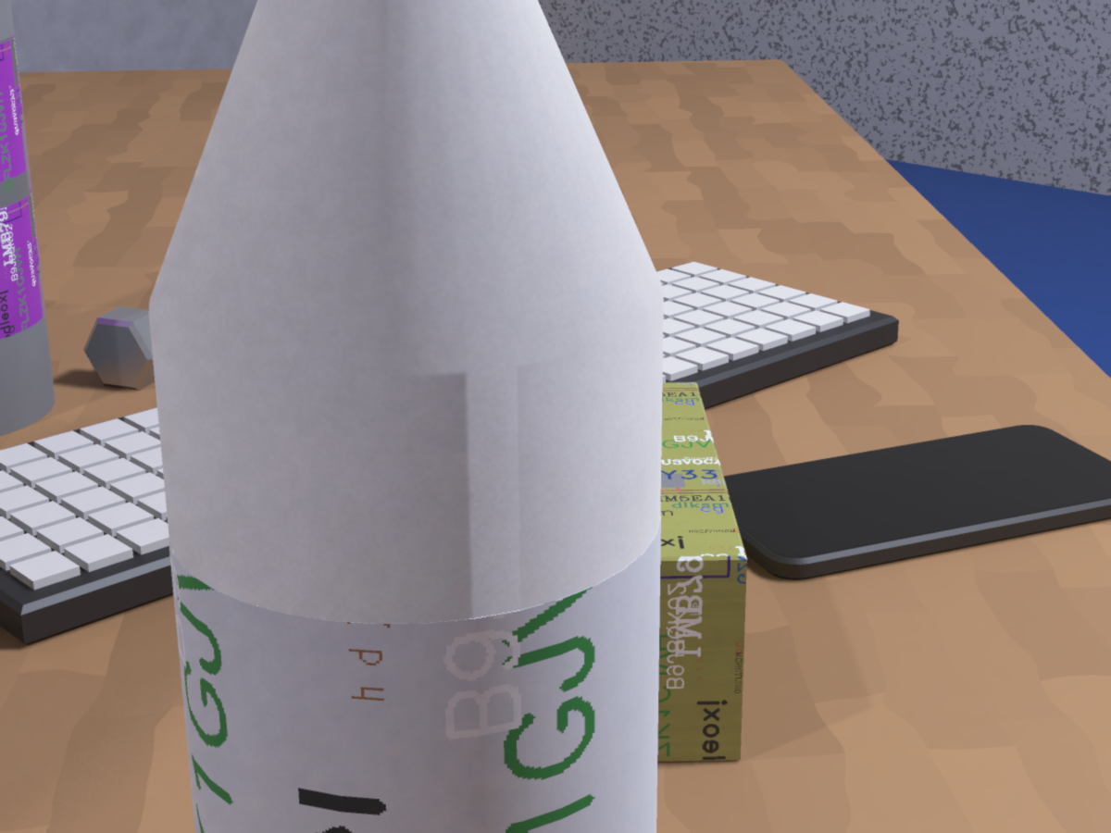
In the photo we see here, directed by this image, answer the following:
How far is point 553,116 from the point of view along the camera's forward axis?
24.6 cm

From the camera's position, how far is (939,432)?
0.726m

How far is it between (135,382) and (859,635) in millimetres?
358

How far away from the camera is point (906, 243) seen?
995 mm

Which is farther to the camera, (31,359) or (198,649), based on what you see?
(31,359)

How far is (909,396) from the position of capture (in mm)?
765

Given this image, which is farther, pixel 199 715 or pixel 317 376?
pixel 199 715

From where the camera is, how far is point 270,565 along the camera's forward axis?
0.248 m

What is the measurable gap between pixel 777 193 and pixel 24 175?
1.705 feet

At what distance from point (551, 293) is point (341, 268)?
0.028m

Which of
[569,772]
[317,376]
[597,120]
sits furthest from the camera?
[597,120]

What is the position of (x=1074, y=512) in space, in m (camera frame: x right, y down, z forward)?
(0.183, 0.034, 0.635)

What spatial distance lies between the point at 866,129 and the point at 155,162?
325.7 cm

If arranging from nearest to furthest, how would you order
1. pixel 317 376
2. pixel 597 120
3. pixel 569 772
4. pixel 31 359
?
pixel 317 376 → pixel 569 772 → pixel 31 359 → pixel 597 120

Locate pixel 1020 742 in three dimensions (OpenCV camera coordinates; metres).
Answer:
(0.130, 0.091, 0.502)

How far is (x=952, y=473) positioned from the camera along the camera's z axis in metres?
0.664

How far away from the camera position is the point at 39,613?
1.830ft

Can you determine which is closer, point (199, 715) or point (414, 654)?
point (414, 654)

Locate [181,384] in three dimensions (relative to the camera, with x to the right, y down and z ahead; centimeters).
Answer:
(-5.2, -0.4, 24.9)

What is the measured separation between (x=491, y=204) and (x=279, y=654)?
70 millimetres

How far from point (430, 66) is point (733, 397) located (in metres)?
0.533

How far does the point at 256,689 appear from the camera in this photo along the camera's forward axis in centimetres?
25.7

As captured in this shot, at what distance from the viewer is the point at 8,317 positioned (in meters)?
0.720
